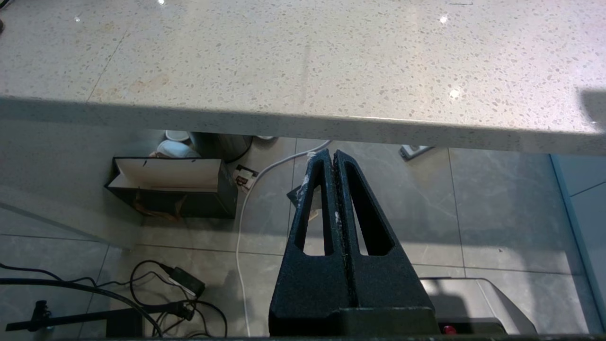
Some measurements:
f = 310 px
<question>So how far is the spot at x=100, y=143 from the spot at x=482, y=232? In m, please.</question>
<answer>1.208 metres</answer>
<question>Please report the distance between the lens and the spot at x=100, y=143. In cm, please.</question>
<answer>79.3 centimetres</answer>
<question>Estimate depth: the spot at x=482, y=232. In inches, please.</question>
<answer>42.1 inches</answer>
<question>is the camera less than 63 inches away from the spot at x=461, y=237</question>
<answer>Yep</answer>
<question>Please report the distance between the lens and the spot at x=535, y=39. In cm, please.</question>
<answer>30.2 centimetres</answer>
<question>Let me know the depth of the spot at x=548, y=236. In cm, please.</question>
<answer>106.1 centimetres</answer>
